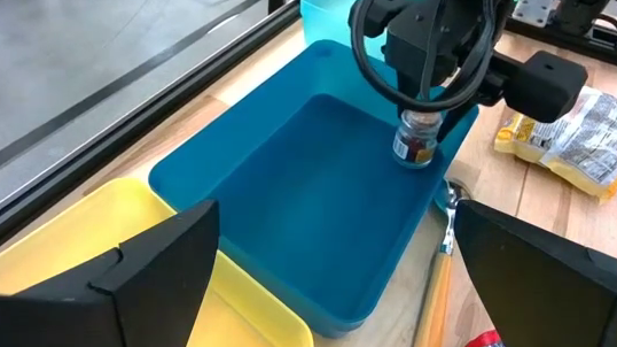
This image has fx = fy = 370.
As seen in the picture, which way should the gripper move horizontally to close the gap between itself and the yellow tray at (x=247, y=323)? left
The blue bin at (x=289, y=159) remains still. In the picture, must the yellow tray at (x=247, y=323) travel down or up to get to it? up
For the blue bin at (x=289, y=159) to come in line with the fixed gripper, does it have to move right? yes
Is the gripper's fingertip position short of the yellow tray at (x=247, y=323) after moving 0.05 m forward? yes
